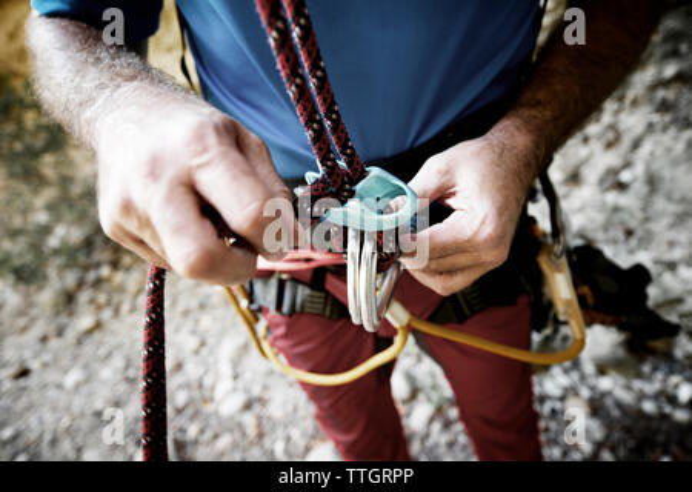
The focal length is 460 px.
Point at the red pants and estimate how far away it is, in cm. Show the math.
Position in the image: (462, 368)
Edges: (271, 340), (529, 395)
Size in the image = √((529 - 271)² + (395 - 340)²) = 264 px
Physical size ≈ 34.0 cm
Depth = focal length · physical size / size in the image = 460 · 34.0 / 264 = 59.2 cm
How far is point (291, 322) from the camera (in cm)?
55.6
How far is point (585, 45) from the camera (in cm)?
46.8
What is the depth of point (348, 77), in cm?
40.4
